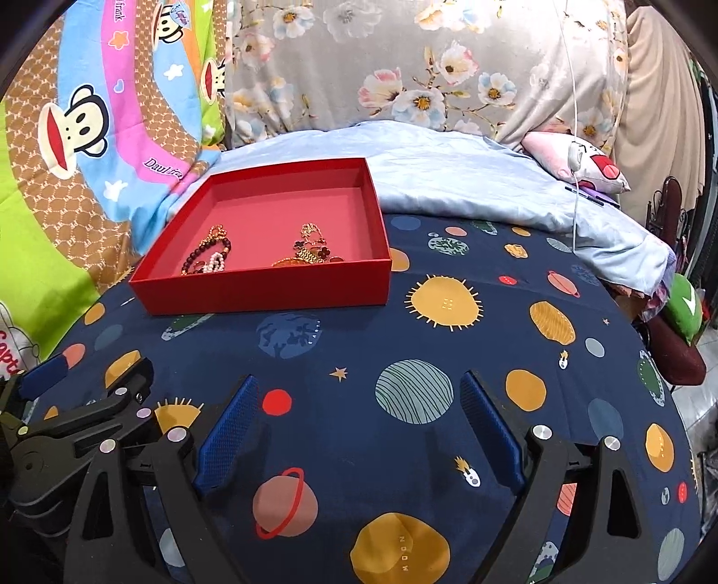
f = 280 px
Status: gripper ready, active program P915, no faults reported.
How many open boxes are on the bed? There is one open box on the bed.
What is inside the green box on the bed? The box on the bed is red, not green, and it holds some jewellery.
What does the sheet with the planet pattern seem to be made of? Fabric
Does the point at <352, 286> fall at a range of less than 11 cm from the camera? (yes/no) no
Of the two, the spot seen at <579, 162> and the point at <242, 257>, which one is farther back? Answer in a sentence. Given the spot seen at <579, 162> and the point at <242, 257>, the farther one from the lens is the spot seen at <579, 162>.
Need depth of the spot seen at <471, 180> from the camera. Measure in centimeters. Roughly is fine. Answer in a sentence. The camera's distance to the spot seen at <471, 180> comes out to 50 cm.
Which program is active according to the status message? P915
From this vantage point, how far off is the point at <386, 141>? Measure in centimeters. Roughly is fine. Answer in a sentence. Measured from the camera, the point at <386, 141> is 87 cm away.
